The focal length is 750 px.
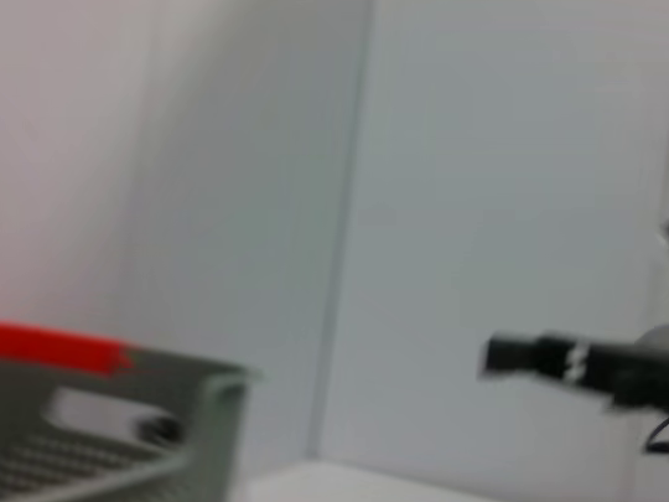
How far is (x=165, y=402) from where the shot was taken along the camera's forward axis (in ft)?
1.483

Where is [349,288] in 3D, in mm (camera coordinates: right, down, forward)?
(20, 48, 969)

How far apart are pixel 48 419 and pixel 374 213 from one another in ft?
1.786

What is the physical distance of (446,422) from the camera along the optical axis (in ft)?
3.012

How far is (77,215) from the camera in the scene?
631mm

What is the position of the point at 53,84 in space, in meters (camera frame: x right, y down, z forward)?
(-0.217, -0.129, 0.599)

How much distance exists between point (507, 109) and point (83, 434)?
0.627 metres

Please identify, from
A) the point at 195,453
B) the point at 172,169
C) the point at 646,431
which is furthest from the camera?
the point at 646,431

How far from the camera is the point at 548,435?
0.875 meters

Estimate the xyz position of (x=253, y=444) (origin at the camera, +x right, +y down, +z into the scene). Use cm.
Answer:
(-9.8, 23.3, 90.5)

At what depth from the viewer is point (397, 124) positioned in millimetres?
954

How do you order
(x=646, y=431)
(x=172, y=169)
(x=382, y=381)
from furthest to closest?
(x=382, y=381) > (x=646, y=431) > (x=172, y=169)

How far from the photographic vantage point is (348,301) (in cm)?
96.9

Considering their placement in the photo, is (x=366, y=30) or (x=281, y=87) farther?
(x=366, y=30)

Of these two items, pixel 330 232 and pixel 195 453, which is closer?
pixel 195 453

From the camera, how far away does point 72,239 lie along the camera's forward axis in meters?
0.630

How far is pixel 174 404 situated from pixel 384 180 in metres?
0.564

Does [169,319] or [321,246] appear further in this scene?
[321,246]

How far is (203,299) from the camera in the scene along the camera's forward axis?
2.580ft

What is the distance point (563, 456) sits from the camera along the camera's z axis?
2.851ft

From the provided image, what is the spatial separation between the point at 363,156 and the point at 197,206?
0.283m

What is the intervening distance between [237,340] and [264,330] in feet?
0.173

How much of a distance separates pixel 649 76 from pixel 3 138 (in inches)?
26.32
